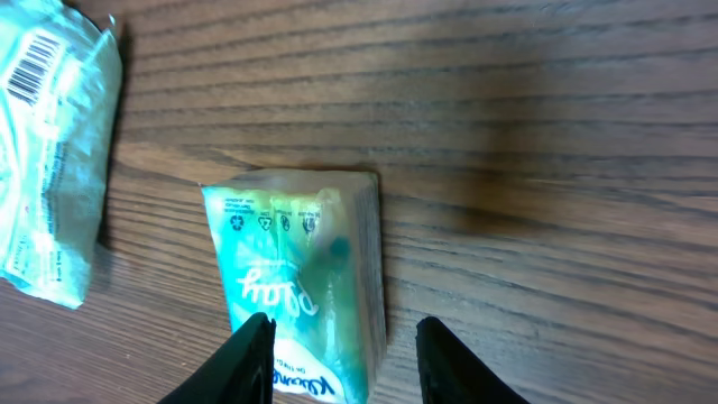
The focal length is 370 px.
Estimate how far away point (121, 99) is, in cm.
14.4
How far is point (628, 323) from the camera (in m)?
0.108
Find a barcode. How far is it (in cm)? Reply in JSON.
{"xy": [28, 77], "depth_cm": 12.2}
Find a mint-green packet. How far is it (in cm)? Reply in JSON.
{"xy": [293, 218], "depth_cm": 10.0}
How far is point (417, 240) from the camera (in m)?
0.121
